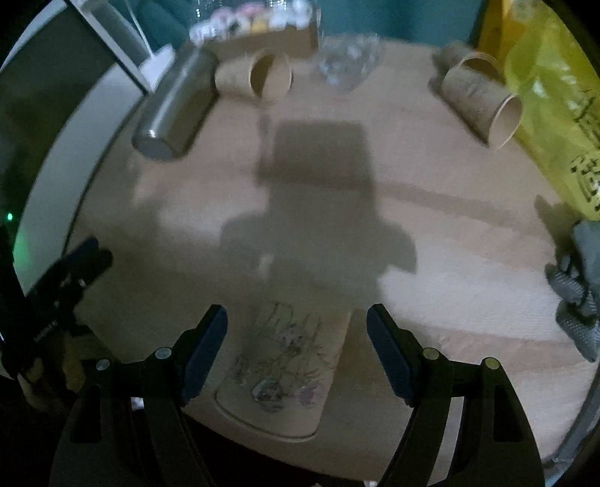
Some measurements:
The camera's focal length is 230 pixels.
In this image, is the wooden table at (x=450, y=244) over 3 in away from the camera?

Yes.

camera to the surface at (x=466, y=120) distance pls
Give it in inches.

7.2 in.

How much distance separates the camera from the surface at (x=291, y=293) (inches)?

6.8 in.

